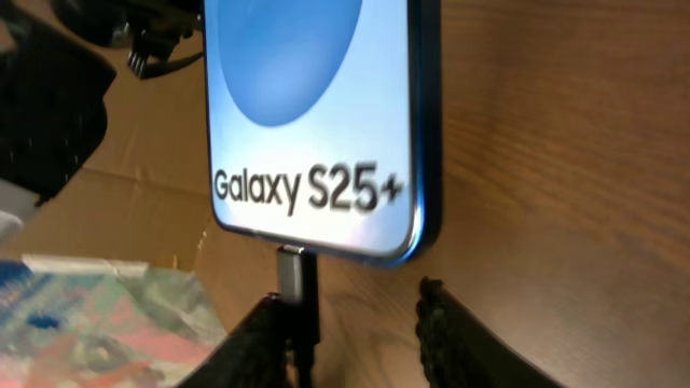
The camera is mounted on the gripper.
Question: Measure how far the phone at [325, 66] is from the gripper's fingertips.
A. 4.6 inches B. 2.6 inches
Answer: B. 2.6 inches

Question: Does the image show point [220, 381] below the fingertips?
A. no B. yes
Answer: B. yes

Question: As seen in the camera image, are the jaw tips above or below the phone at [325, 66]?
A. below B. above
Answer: A. below

